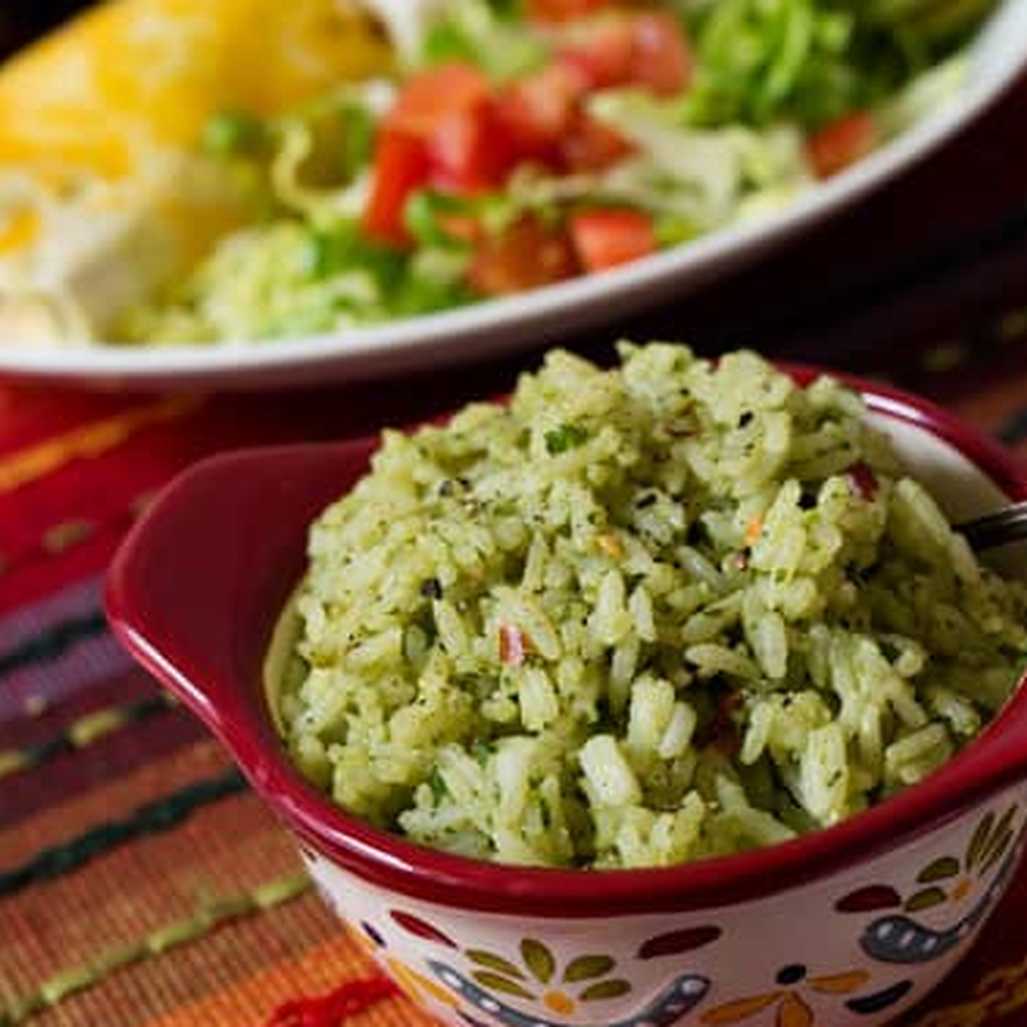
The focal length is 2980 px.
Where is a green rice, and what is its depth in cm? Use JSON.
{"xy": [637, 618], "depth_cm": 44.8}
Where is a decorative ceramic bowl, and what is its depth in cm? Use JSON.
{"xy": [706, 919], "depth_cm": 42.7}
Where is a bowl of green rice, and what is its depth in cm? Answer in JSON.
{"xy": [656, 697], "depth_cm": 44.2}
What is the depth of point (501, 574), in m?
0.460
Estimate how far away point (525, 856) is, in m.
0.432
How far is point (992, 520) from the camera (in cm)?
48.6
